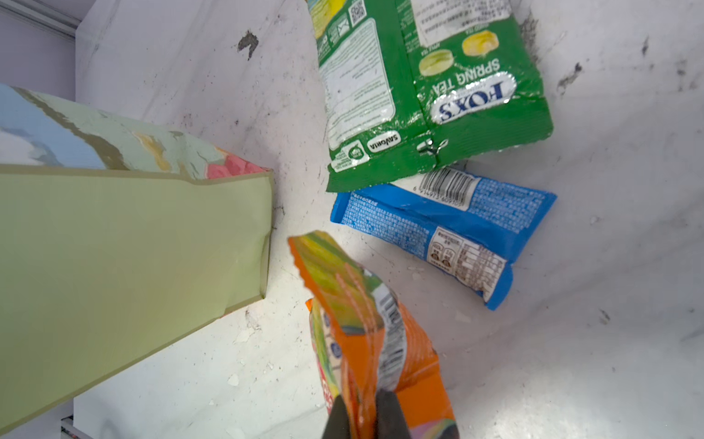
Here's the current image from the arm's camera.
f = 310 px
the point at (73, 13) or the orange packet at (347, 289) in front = the orange packet at (347, 289)
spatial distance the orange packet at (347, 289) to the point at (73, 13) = 891 mm
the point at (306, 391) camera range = 245 mm
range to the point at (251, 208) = 245 mm
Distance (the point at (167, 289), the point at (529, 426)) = 216 mm
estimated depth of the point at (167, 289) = 191 mm
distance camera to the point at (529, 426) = 154 mm
